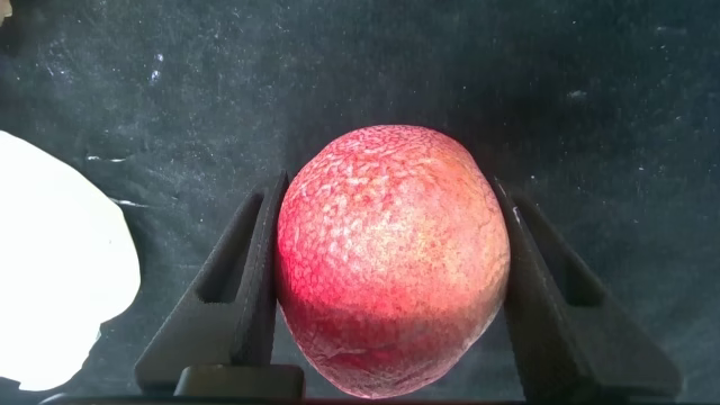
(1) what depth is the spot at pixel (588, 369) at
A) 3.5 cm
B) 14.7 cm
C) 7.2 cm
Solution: C
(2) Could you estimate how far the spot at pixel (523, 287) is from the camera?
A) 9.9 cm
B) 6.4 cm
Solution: A
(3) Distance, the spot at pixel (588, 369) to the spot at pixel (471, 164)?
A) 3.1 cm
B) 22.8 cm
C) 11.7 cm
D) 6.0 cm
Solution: D
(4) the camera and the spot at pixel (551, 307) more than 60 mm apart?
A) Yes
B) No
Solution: A
